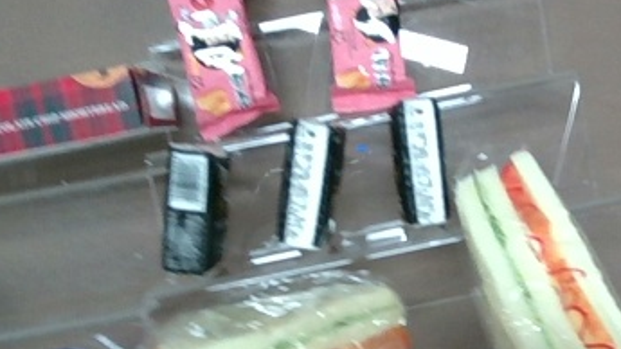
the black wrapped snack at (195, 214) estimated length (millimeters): 73
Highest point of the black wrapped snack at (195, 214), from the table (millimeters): 145
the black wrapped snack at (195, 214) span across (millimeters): 34
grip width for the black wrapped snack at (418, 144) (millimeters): 29
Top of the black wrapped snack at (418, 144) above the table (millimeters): 145
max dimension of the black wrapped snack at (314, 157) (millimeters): 73
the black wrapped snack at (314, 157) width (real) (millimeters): 31
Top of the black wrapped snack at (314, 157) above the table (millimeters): 145
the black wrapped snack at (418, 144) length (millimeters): 71
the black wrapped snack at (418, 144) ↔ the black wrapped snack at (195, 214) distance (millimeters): 135
